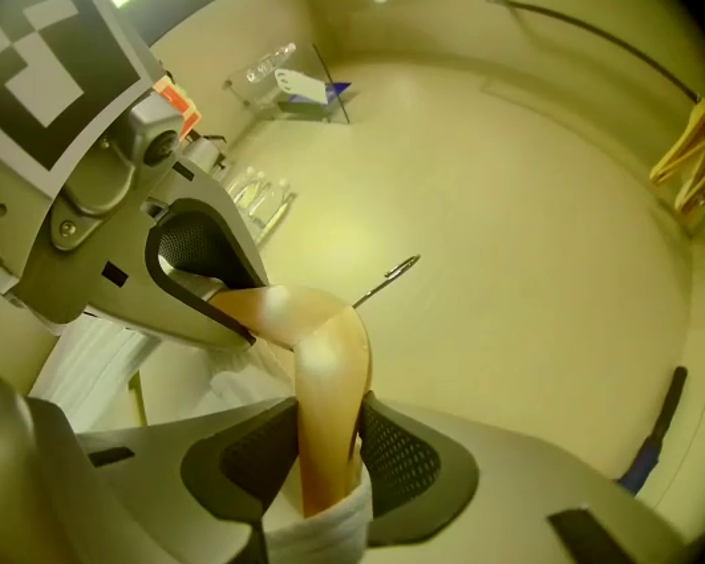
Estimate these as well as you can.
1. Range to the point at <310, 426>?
That's 0.085 metres.
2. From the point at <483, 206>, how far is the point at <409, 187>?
It comes to 0.153 metres.
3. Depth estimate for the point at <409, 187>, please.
0.401 metres.
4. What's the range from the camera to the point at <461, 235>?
I'd say 0.343 metres.
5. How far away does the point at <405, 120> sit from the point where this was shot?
It's about 0.467 metres away.
